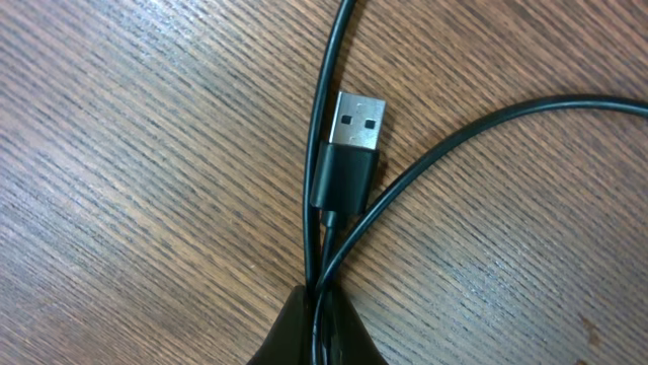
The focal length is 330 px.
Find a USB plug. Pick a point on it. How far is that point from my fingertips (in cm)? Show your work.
Where the fingertips would meet: at (320, 302), depth ≈ 9.5 cm
USB plug: at (347, 157), depth ≈ 8.5 cm
Ahead = object depth − fingertip depth = 8.5 − 9.5 = -1.0 cm
Right of the fingertips ≈ 0.7 cm
Down from the fingertips ≈ -4.1 cm
Straight-line distance = √(ahead² + right² + down²) = √((-1.0)² + 0.7² + (-4.1)²) = 4.3 cm
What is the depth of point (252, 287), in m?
0.099
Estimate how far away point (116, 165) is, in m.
0.094
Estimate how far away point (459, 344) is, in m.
0.099
